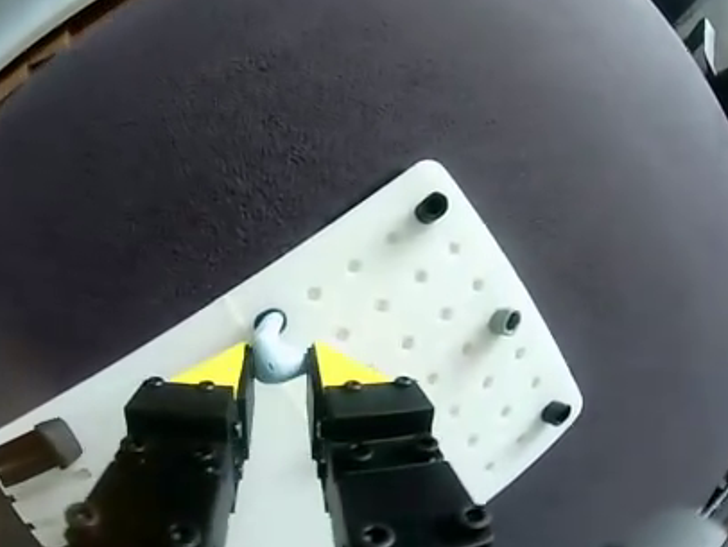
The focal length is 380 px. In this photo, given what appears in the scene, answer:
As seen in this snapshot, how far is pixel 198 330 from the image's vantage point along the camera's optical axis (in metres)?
0.14

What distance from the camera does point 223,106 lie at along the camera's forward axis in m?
0.16

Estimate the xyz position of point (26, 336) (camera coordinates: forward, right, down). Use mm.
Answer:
(134, -166, 41)

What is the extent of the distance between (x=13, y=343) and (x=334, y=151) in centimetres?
19.6

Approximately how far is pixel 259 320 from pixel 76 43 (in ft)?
0.67

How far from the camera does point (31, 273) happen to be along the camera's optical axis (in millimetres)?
137

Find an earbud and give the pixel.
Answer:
(271,338)

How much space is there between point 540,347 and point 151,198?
19.7cm

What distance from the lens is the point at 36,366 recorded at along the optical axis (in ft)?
0.44

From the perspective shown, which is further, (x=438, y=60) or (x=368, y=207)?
(x=438, y=60)

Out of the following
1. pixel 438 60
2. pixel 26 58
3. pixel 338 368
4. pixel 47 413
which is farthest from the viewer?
pixel 26 58

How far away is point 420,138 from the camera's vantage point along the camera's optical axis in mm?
173

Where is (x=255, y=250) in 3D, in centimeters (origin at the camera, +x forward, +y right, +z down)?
(15.7, -4.6, -1.0)

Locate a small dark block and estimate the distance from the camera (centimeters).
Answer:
[27, 452], 10.7 centimeters

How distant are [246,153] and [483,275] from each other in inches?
4.74

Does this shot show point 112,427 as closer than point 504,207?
Yes

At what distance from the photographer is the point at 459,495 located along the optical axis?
61 millimetres

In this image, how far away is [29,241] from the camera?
0.14 meters

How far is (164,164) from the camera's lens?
153 millimetres
